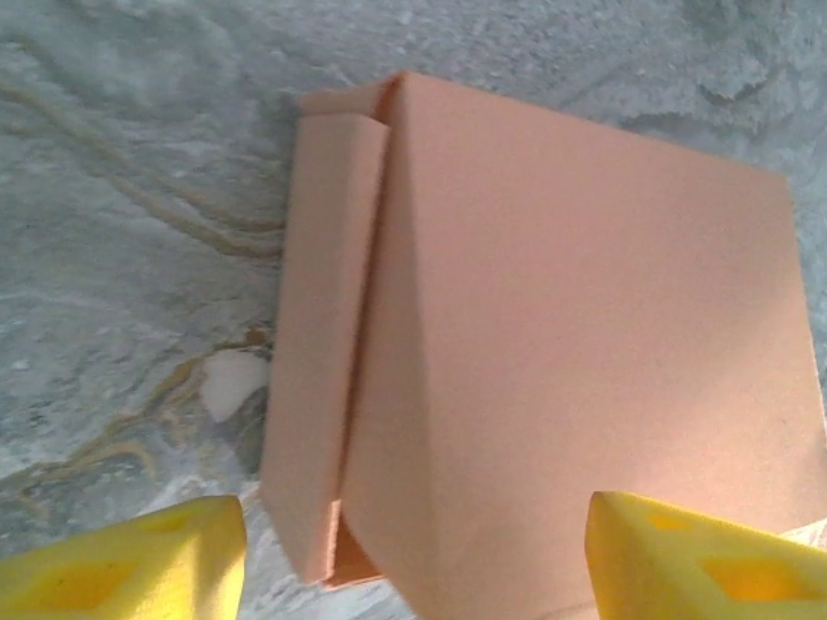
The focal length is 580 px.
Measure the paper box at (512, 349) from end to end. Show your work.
Actual size ≈ 15.6 cm
Edges: (271, 387), (804, 304)
Size in pixels = √((804 - 271)² + (387 - 304)²) = 539 px
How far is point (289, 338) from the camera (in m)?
0.141
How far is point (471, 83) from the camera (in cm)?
16.1
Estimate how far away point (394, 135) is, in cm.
10.9
